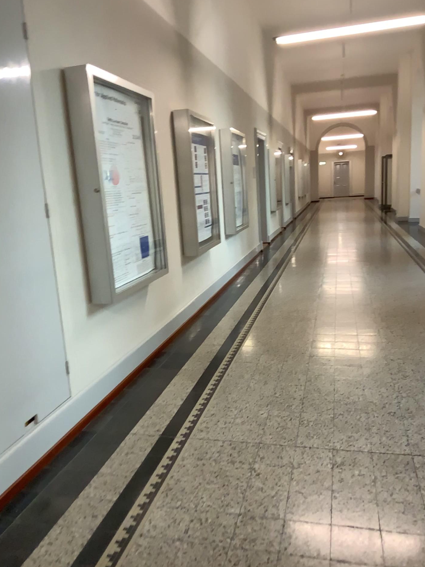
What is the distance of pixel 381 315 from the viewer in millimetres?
4934

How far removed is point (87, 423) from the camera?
3.05 meters

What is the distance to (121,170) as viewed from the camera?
11.5 ft

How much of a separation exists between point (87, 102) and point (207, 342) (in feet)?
7.78

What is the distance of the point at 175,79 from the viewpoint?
487cm

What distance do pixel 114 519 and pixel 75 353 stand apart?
1.14 meters

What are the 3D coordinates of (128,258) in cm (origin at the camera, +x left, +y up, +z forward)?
(63, 19, 360)

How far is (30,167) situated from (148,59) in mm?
2217

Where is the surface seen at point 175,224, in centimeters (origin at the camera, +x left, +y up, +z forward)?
(36, 58, 469)

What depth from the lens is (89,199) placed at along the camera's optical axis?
121 inches

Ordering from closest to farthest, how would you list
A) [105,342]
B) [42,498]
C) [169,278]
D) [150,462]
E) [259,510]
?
[259,510] < [42,498] < [150,462] < [105,342] < [169,278]

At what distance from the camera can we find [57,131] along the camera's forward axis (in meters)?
2.83

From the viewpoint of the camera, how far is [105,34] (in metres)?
3.44

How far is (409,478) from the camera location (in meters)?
2.33

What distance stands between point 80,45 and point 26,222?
135 cm

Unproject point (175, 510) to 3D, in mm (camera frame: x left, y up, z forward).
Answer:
(168, -1041, 2219)

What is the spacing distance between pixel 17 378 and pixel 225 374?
1.68m

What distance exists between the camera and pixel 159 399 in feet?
11.1

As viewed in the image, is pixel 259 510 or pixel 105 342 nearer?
pixel 259 510

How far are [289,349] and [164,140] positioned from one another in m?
2.23

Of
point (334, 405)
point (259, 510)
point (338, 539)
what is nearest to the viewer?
point (338, 539)

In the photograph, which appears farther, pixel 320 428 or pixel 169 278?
pixel 169 278

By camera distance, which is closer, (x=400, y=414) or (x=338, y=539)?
(x=338, y=539)
